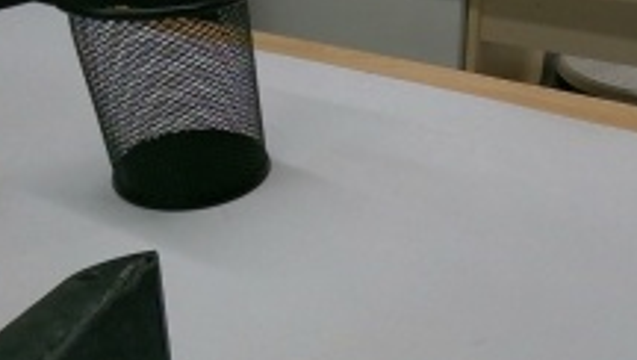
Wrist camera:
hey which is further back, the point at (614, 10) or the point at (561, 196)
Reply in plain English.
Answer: It would be the point at (614, 10).
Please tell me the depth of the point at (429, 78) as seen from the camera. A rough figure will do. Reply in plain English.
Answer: 53 cm.
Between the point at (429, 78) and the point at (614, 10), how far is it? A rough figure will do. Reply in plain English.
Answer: Straight line: 100 cm.
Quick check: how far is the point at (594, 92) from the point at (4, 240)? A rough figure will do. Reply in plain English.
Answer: I get 182 cm.
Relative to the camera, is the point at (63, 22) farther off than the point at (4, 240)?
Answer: yes
